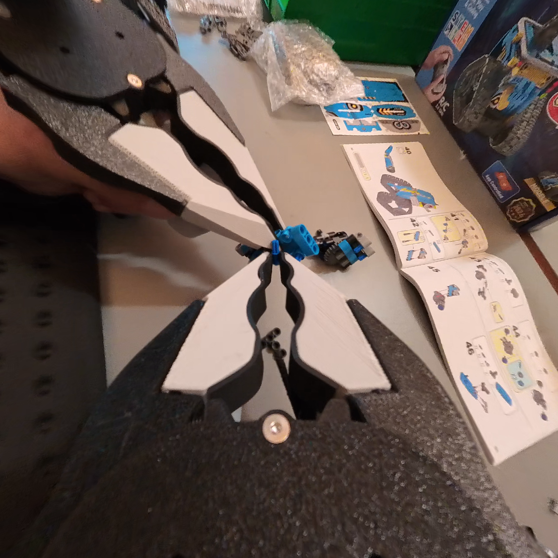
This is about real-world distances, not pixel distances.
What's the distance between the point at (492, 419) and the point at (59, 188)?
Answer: Estimated: 39.4 centimeters.
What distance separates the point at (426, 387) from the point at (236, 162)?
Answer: It's about 14.1 centimeters.
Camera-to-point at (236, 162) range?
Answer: Roughly 14.0 centimeters from the viewpoint.
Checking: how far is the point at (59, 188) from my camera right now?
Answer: Around 16.0 centimeters.
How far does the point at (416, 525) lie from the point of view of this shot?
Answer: About 3.9 centimeters.
